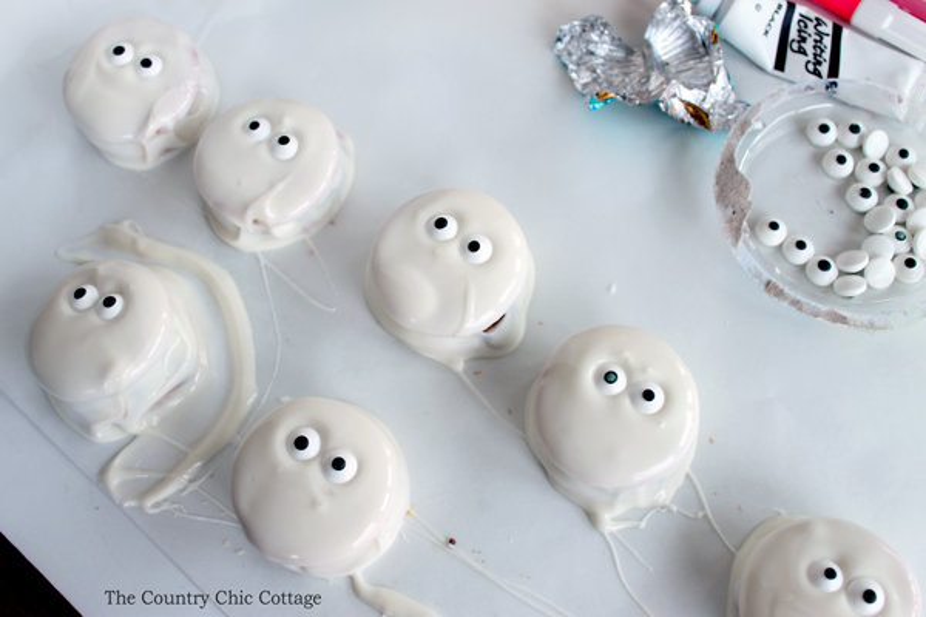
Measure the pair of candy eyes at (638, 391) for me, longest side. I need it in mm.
around 21mm
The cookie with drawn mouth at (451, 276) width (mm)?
around 50mm
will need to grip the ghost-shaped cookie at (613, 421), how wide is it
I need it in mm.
around 49mm
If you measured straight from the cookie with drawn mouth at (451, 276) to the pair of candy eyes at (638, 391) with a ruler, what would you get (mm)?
around 63mm
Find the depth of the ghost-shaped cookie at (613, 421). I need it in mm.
around 269mm
